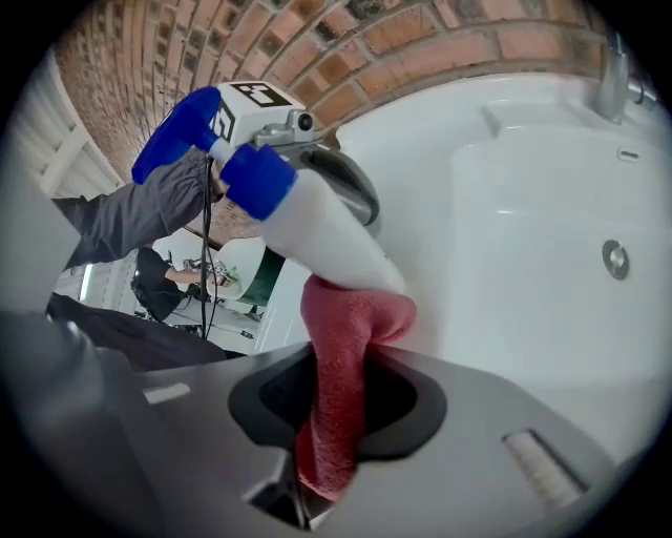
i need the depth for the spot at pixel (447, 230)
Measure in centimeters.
13.3 cm
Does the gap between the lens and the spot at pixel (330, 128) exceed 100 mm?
Yes
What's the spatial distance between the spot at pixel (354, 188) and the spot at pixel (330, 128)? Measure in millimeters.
309 mm
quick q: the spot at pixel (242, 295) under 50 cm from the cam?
No
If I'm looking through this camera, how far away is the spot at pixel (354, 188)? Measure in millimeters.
127 mm
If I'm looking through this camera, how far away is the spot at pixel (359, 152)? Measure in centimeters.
27.7 cm
